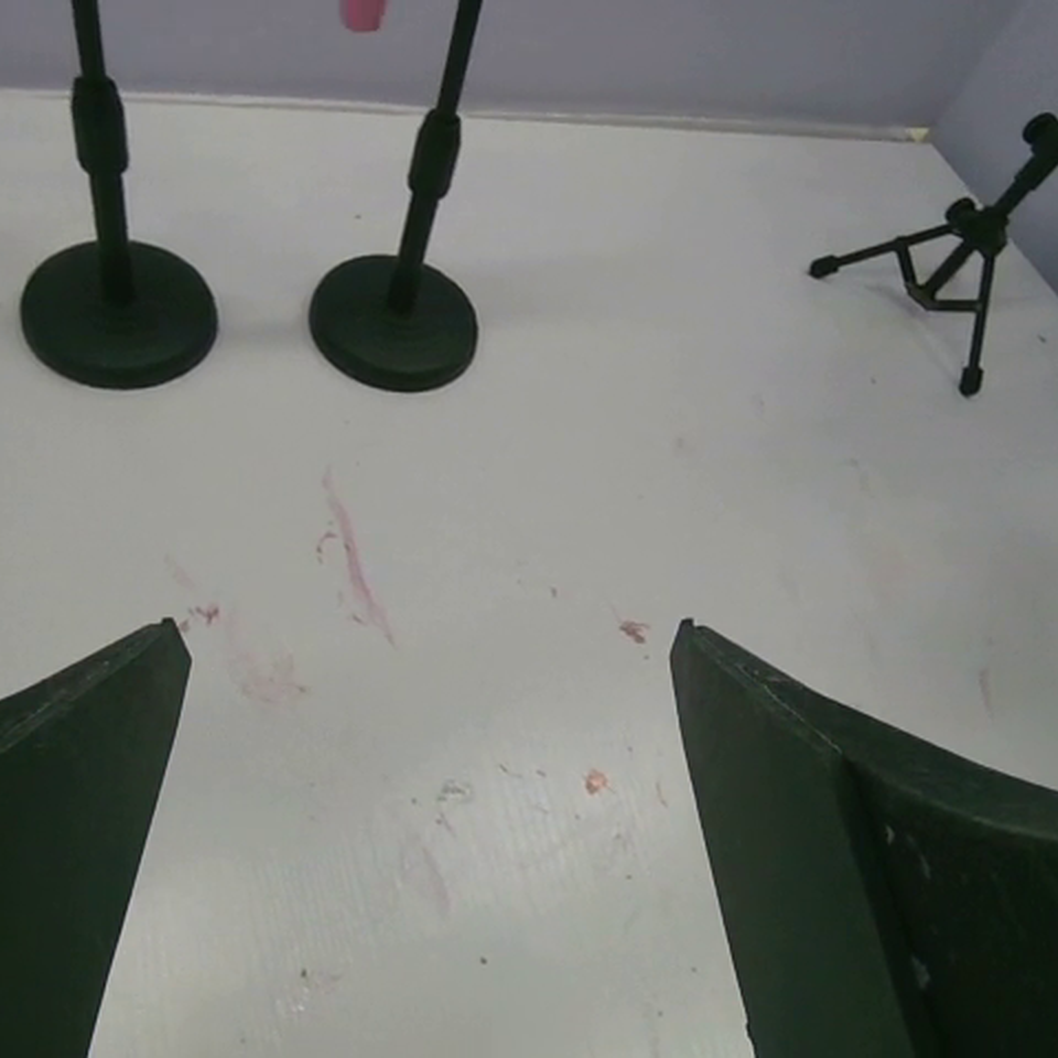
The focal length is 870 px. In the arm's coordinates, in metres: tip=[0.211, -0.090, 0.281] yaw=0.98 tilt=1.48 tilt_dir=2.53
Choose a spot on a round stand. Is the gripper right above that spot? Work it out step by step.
Round stand: pixel (142, 342)
Going straight down, the gripper lands at: (306, 930)
Gap right in the picture ≈ -0.126 m
Gap up in the picture ≈ 0.301 m
Picture right, in the arm's axes = (cos(yaw), sin(yaw)) = (cos(0.98), sin(0.98)) = (0.557, 0.830)
Picture up, in the arm's axes = (-sin(yaw), cos(yaw)) = (-0.830, 0.557)
Move = gap right × picture right + gap up × picture up = -0.126 × (0.557, 0.830) + 0.301 × (-0.830, 0.557) = (-0.320, 0.063) m
Target = tip + move = (0.211, -0.090) + (-0.320, 0.063) = (-0.109, -0.027) m
Distance to move = √((-0.320)² + 0.063²) = 0.326 m
Lined up (within 0.02 m)? 0.326 ≥ 0.02, so no
